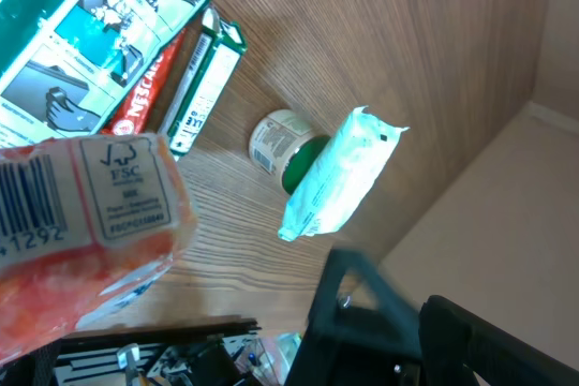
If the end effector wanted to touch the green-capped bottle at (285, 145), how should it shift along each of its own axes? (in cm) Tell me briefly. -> You'd move 4.0 cm right, 2.7 cm down and 23.3 cm forward.
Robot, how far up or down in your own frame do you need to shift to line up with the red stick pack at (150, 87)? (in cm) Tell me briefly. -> Roughly 3.2 cm up.
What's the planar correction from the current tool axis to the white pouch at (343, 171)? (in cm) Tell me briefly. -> Move 8.0 cm right and 3.2 cm down.
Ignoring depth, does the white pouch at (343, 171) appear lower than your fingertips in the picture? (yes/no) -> No.
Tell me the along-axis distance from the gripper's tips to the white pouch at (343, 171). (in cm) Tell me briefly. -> 18.4 cm.
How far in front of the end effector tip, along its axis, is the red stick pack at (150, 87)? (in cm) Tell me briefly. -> The red stick pack at (150, 87) is 18.1 cm ahead.
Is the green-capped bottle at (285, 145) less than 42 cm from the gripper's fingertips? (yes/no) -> Yes.
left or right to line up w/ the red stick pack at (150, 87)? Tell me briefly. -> Left, no doubt.
